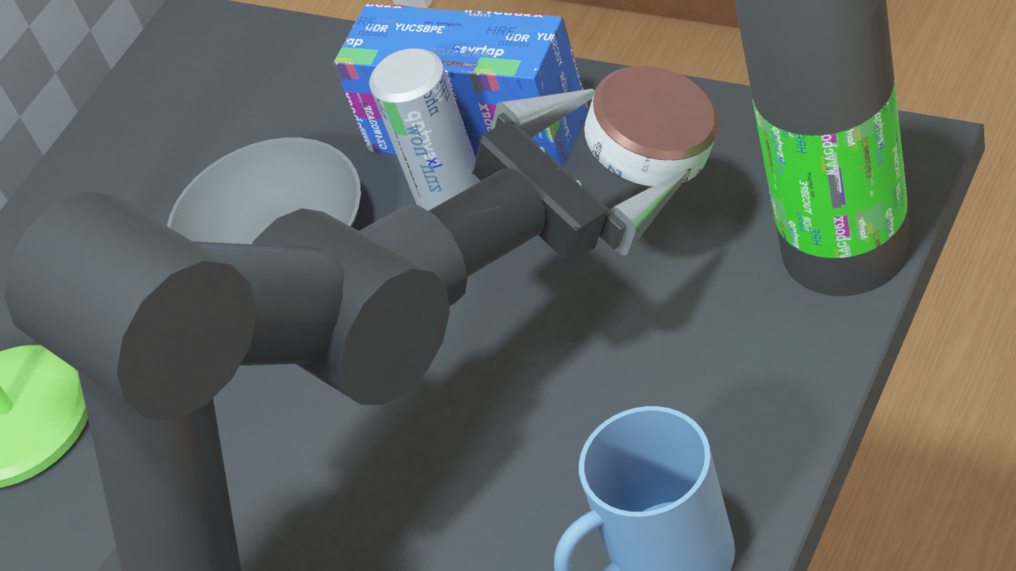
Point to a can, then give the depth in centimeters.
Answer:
(424, 125), 128.3 centimeters

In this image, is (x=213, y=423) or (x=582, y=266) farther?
(x=582, y=266)

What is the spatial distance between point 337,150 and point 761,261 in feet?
1.101

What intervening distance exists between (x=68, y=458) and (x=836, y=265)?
1.811 feet

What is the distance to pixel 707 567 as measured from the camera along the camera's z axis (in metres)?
1.091

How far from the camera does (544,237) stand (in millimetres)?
1156

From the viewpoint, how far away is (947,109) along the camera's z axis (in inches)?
100.41

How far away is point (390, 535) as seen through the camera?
1.193 metres

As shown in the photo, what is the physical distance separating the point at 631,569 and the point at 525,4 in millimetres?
1917

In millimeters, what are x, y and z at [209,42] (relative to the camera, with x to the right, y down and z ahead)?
(-255, -208, 1568)

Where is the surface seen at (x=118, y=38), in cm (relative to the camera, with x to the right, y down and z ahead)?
(-33.4, -21.2, 157.5)

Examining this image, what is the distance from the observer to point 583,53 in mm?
2798

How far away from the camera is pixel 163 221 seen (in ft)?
4.713

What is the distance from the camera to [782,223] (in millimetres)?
1213

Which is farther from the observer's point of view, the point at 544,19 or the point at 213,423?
the point at 544,19

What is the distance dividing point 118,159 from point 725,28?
1446mm

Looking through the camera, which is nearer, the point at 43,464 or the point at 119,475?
the point at 119,475

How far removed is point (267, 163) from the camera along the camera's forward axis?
141.4cm
